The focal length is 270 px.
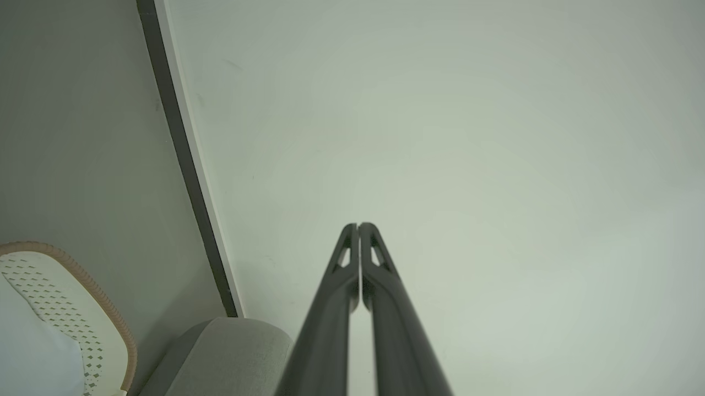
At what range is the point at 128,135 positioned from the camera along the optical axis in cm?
55.4

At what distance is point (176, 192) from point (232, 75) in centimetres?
34.4

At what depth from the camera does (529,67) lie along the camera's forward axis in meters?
0.590

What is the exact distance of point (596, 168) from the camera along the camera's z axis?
68.5 centimetres

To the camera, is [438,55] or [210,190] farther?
[210,190]

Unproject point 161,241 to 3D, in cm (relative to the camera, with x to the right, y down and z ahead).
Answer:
(-48.2, 7.8, 66.1)

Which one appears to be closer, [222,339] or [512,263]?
[222,339]

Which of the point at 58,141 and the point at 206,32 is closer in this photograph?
the point at 58,141

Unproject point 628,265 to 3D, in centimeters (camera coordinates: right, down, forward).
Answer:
(88.1, 17.8, 82.1)

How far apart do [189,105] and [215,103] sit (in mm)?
65

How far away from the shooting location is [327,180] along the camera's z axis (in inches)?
28.84

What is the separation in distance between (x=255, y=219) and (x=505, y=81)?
743 millimetres

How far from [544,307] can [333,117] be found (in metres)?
0.959

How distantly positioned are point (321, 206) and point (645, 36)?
854 mm

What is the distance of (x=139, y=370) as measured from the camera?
1.911 feet

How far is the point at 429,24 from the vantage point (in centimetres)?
56.2

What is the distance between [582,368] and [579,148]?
100.1cm

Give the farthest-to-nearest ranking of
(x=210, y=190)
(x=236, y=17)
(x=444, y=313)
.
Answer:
(x=444, y=313) > (x=210, y=190) > (x=236, y=17)

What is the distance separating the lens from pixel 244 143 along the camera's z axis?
690 mm

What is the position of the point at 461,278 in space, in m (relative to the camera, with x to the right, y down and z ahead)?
(0.352, 0.223, 0.876)

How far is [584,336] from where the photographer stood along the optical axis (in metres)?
0.988

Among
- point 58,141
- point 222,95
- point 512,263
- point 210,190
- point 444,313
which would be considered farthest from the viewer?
point 444,313

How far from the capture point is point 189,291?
2.554 feet
